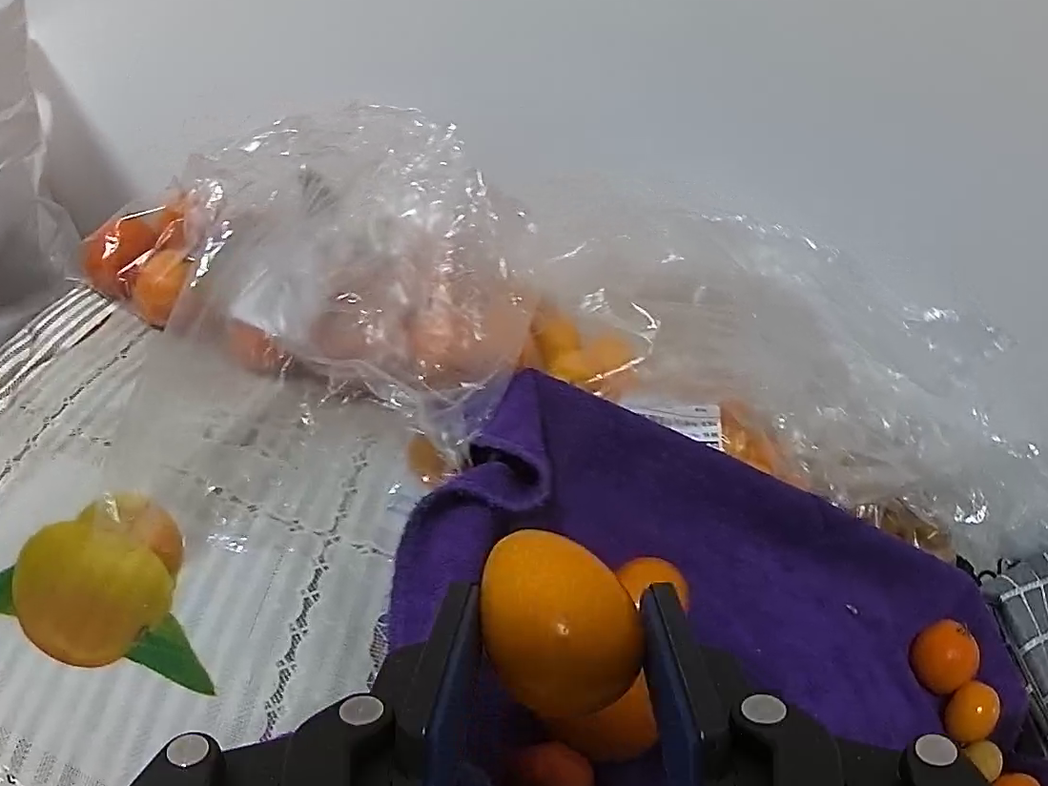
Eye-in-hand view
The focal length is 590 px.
**Question:** Let's figure out how wide the orange at (561, 629) is.
**Answer:** 0.029 m

**Question:** The grey checked cloth is how far from the camera?
**Answer:** 0.328 m

**Question:** What's the distance to the small round yellow-brown fruit at (90, 589) from the camera position?
**Answer:** 0.129 m

**Question:** Can you see whether the purple towel or the orange at (561, 629) is farther from the camera?
**Answer:** the purple towel

